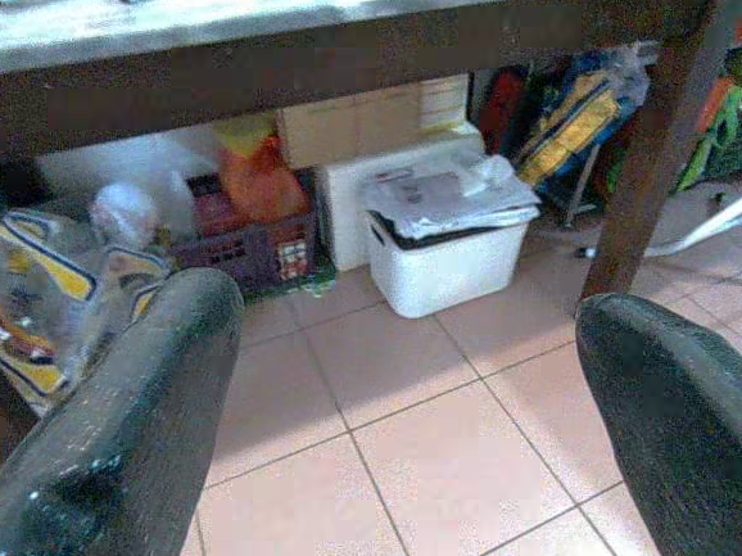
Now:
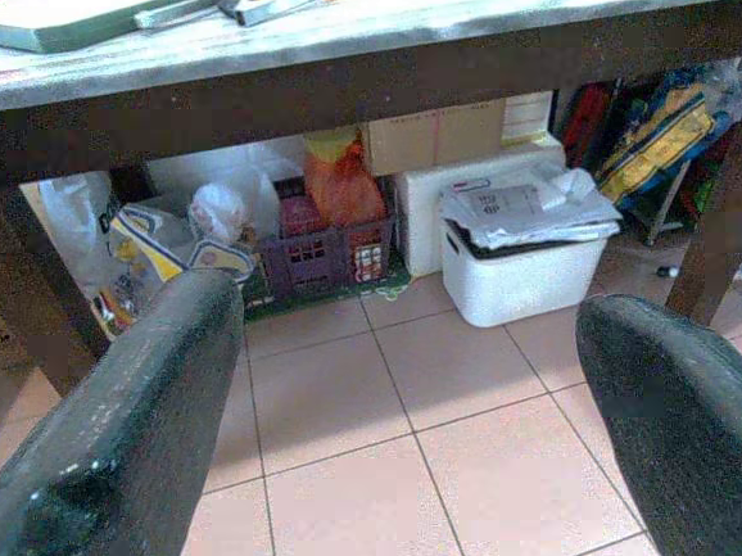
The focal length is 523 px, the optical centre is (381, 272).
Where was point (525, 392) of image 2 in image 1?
[458, 380]
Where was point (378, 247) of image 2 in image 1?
[302, 242]
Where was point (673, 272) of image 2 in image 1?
[590, 253]
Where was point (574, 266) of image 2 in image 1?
[498, 251]
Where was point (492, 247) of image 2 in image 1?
[417, 236]
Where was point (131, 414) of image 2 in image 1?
on the gripper
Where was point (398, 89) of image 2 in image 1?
[306, 73]
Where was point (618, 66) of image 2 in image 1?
[528, 49]
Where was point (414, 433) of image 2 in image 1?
[349, 431]
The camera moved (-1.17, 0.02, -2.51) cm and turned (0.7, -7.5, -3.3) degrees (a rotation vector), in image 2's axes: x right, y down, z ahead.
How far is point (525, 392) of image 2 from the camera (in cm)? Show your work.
In image 1: (458, 380)
Lens distortion: small
Without the rotation = (458, 380) rotated by (-0.7, 7.5, 3.3) degrees = (523, 396)
Shift in y = 396 - 392 = 4 px, too small to triangulate
Estimated depth ≈ 96.3 cm
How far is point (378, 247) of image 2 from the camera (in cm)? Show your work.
In image 1: (302, 242)
Lens distortion: small
Without the rotation = (302, 242) rotated by (-0.7, 7.5, 3.3) degrees = (373, 246)
Shift in x = 373 - 378 = -5 px, too small to triangulate
Estimated depth ≈ 114.5 cm
